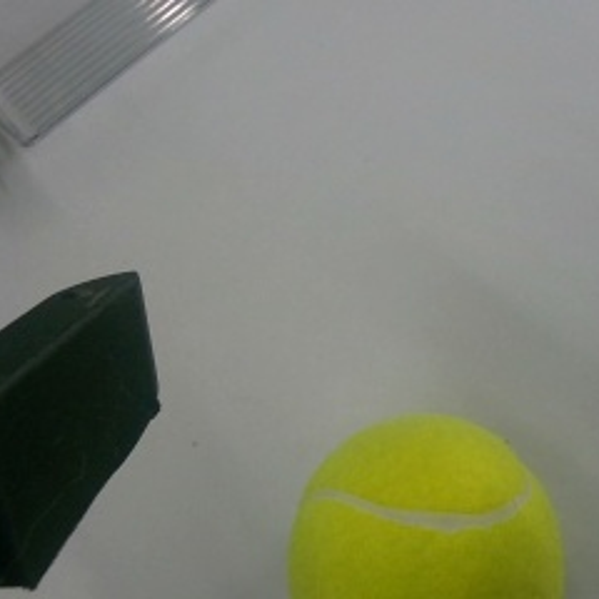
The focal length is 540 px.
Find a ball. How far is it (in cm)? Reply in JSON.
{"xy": [428, 512], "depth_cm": 10.8}
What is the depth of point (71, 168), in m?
0.300
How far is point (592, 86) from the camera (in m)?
0.229
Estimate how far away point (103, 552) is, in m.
0.188
